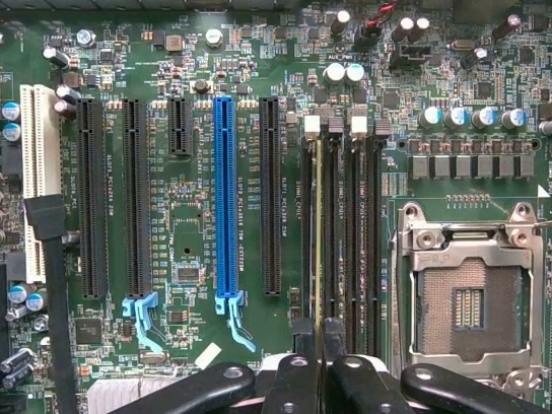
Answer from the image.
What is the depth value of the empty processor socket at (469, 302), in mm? About 191 mm from the camera.
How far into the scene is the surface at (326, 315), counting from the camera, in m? 0.190 m from the camera.
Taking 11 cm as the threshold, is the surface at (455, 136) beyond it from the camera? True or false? True
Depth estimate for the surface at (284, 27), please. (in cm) I'd estimate 18.6 cm.
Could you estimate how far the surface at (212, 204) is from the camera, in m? 0.190 m or so.
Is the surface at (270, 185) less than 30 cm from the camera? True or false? True
